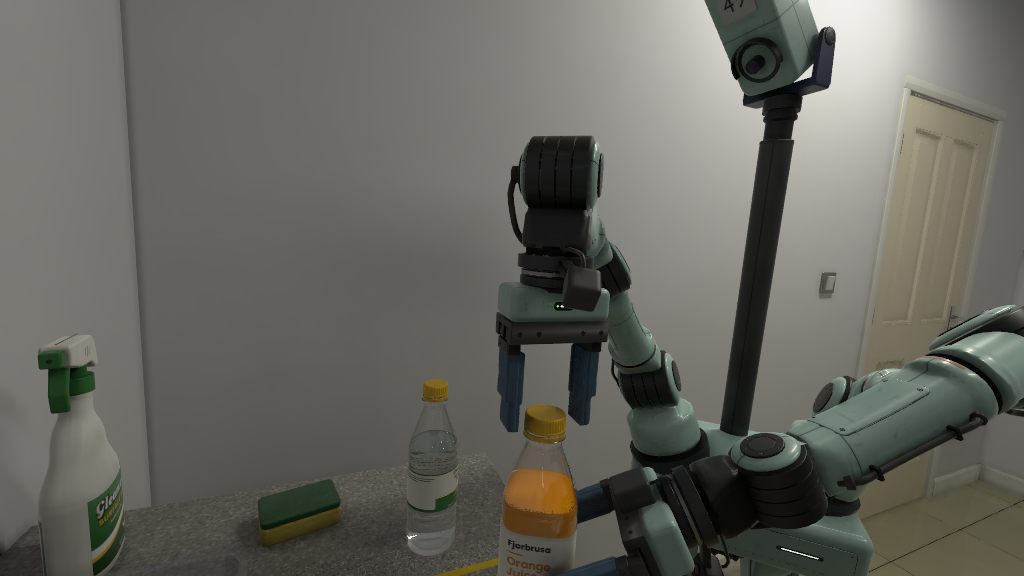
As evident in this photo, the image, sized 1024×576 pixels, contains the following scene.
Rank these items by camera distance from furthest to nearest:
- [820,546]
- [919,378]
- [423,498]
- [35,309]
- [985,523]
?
[985,523] > [820,546] > [35,309] > [423,498] > [919,378]

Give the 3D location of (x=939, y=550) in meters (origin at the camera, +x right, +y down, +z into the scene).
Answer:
(1.945, 1.194, 1.864)

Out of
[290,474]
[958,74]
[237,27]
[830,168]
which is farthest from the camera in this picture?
[958,74]

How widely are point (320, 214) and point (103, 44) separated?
42.7 cm

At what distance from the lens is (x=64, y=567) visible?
42.9 centimetres

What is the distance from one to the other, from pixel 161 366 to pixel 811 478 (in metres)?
1.102

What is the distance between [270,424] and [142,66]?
765 millimetres

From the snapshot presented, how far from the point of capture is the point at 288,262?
2.994 ft

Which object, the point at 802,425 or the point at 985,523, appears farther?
the point at 985,523

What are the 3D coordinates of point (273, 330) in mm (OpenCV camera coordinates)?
(-535, 95, 919)

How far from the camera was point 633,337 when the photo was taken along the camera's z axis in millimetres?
708

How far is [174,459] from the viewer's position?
0.880m

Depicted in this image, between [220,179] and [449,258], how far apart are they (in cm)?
50.9

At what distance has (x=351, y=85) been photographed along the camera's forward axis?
0.913 m

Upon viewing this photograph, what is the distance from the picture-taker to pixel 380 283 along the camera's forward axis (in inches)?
39.17

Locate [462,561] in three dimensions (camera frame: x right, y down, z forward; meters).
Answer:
(-0.062, 0.340, 0.509)

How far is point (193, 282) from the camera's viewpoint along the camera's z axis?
850 millimetres

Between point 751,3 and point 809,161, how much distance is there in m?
1.172

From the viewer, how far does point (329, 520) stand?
55.3cm

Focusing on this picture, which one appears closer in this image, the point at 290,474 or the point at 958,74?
the point at 290,474

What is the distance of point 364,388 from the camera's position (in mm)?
1014

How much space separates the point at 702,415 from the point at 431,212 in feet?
3.956

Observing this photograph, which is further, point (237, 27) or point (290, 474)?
point (290, 474)
